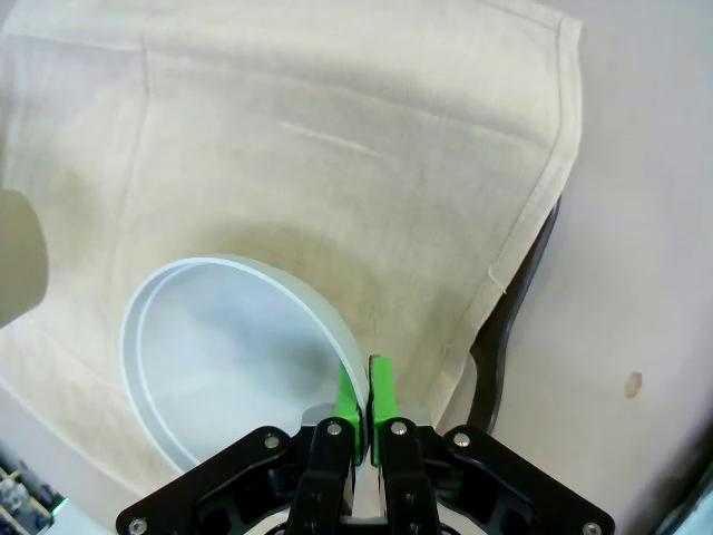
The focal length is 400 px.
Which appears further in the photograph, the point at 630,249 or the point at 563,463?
the point at 563,463

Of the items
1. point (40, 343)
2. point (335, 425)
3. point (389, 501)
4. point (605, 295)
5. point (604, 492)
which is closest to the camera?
point (389, 501)

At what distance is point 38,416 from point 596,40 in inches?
17.86

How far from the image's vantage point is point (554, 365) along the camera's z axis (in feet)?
0.62

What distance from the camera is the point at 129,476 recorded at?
0.762 ft

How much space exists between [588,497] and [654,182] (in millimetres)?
190

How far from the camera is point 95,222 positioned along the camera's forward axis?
0.693ft

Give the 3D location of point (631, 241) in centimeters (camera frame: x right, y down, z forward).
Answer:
(13.2, -1.7, 16.8)

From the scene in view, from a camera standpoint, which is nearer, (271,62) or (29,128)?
(271,62)

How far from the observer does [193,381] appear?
0.553ft

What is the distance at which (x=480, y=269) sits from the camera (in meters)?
0.17

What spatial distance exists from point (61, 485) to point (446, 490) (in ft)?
1.41

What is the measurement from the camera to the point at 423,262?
0.17m

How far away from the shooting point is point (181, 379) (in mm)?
167

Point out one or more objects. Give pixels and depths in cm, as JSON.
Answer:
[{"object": "beige mat", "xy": [335, 146], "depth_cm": 17.2}]

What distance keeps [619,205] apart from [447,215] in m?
0.09

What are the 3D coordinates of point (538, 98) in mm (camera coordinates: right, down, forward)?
(80, -81, 160)

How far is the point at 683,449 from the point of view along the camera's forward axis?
18.2 centimetres
